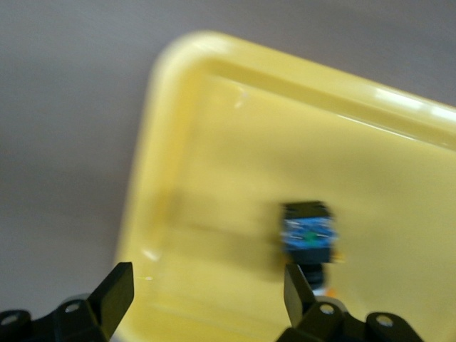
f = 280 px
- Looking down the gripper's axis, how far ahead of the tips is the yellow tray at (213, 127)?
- 0.053 m.
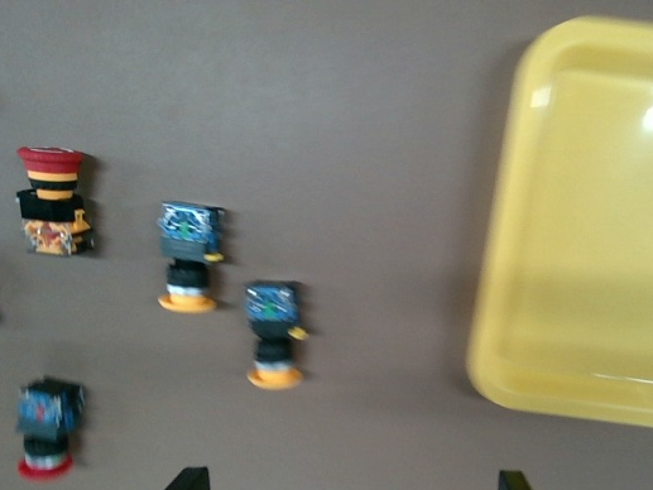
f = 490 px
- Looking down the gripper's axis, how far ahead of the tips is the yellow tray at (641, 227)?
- 0.200 m.
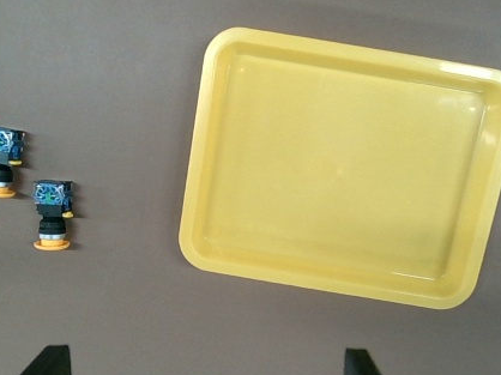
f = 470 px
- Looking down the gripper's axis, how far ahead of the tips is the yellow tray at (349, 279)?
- 0.354 m.
